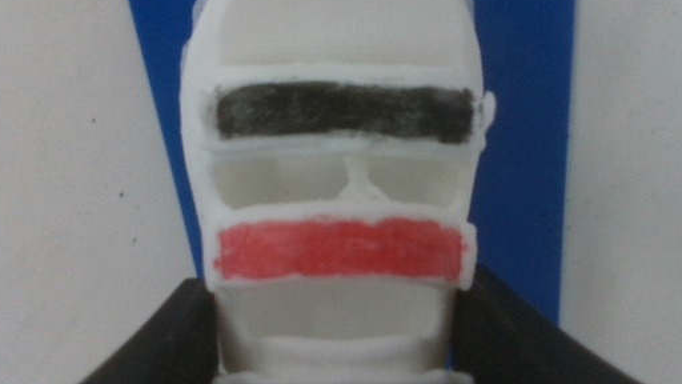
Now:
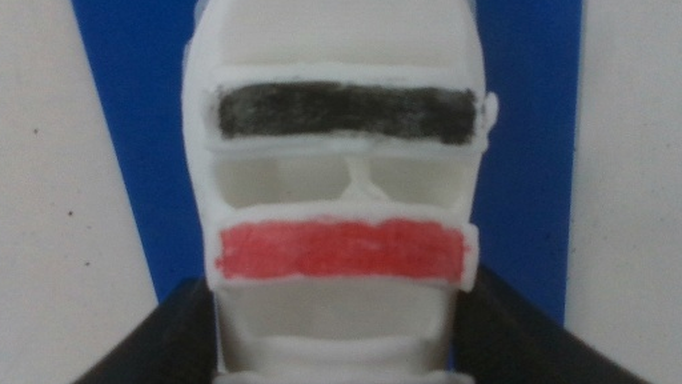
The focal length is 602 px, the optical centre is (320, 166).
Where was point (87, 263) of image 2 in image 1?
[134, 239]
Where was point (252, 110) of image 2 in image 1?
moved
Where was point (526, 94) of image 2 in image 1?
[526, 86]
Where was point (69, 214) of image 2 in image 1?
[121, 195]
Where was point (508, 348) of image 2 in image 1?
on the gripper
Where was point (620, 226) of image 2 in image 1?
[610, 206]
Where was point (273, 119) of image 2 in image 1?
moved
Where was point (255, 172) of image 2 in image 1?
moved
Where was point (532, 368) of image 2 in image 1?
on the gripper
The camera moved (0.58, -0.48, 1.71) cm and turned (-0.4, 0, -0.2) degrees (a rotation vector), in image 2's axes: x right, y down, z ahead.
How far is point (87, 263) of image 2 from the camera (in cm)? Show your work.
In image 1: (134, 239)
Lens distortion: small
Without the rotation = (134, 239) rotated by (0.4, 0, 0.2) degrees = (134, 234)
Parallax in x = 134 − 87 = 47 px
Pixels from centre = 134 − 320 = -186 px
Depth = (focal length × move right − pixels from centre × move ahead) ÷ parallax = (602 × 0.58 − (-186) × 1.71) ÷ 47 = (349.16 − (-318.06)) ÷ 47 = 667.22 ÷ 47 = 14.2 cm
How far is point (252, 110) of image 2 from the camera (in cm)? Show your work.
In image 1: it moved, so can't triangulate
Depth ≈ 9.2 cm
